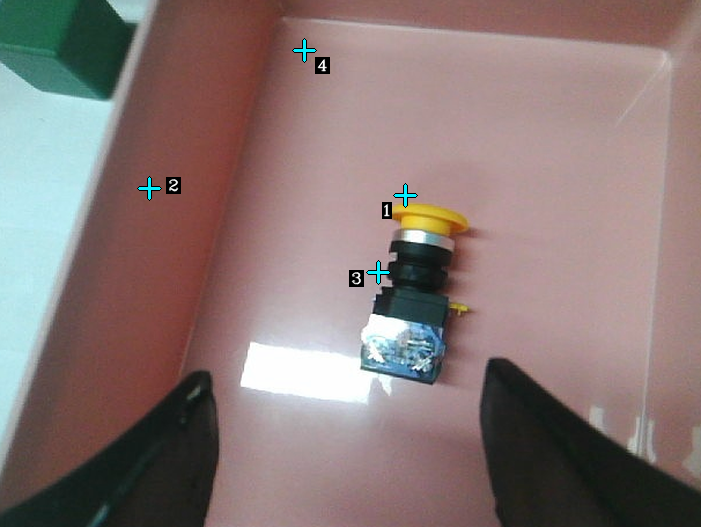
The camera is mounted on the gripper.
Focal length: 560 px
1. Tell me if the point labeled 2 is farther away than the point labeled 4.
No
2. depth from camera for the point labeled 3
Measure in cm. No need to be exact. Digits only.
27
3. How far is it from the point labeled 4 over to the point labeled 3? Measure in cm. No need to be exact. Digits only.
13
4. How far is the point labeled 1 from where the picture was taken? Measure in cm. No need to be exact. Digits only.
28
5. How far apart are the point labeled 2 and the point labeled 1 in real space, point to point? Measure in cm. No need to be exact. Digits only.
12
